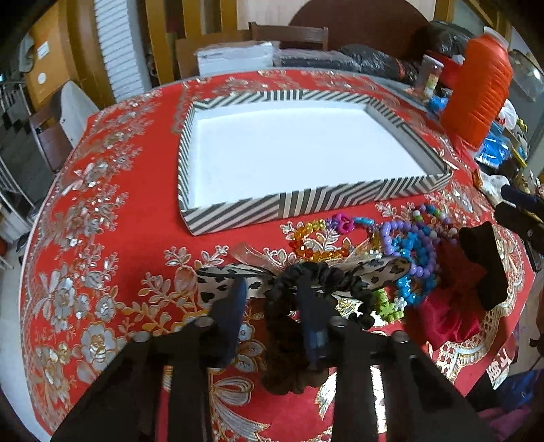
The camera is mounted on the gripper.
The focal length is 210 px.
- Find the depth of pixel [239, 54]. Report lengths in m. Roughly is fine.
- Looks like 0.50 meters.
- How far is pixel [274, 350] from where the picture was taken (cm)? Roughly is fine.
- 11 centimeters, roughly.
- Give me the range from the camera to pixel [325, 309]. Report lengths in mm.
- It's 88 millimeters away.
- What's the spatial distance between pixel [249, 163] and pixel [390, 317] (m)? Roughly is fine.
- The distance is about 0.21 meters.
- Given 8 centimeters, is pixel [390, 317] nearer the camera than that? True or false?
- False.
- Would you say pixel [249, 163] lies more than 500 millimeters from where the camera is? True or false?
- False.
